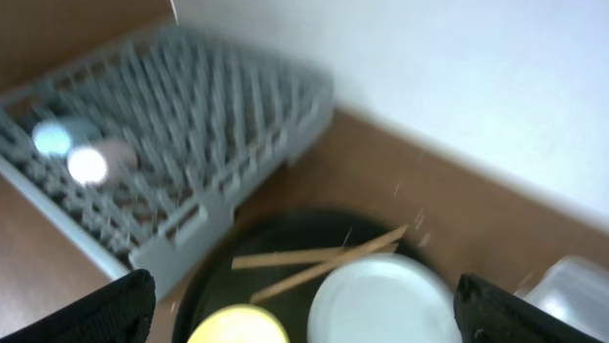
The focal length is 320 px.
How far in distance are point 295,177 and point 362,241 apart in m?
0.17

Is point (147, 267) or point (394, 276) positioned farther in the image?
point (394, 276)

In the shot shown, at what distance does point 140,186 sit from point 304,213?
0.918 ft

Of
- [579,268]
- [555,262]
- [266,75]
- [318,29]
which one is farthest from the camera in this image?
[266,75]

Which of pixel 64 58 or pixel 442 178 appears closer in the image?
pixel 442 178

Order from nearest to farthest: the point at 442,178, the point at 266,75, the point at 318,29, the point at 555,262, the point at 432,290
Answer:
the point at 432,290
the point at 555,262
the point at 442,178
the point at 318,29
the point at 266,75

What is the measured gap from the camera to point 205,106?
0.65 meters

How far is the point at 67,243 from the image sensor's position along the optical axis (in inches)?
19.53

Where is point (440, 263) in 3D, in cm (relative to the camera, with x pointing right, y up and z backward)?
(19.8, -13.4, -45.9)

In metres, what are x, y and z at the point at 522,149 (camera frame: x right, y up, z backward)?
(0.351, 0.035, -0.505)

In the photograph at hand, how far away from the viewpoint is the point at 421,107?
22.85 inches

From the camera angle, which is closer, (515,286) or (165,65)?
(515,286)

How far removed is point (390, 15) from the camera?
50.9cm

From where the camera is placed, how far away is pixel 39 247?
493 millimetres

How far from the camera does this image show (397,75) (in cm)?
57.0

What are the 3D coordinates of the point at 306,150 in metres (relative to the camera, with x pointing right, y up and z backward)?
(0.005, 0.041, -0.617)

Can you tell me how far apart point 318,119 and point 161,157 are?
1.011 ft

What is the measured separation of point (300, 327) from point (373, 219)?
187 mm

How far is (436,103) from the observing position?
555 mm

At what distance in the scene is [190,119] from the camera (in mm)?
649

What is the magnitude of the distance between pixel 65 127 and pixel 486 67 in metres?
0.67

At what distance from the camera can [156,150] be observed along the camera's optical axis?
23.49 inches

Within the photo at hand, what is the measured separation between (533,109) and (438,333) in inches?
13.49
